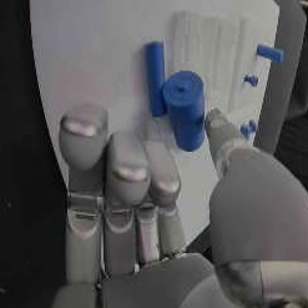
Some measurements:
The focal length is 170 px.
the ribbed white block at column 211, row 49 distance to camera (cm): 16
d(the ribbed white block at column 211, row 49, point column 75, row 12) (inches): 5
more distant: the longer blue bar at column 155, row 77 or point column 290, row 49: point column 290, row 49
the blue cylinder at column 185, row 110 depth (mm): 125
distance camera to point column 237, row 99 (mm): 228
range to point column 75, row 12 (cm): 9
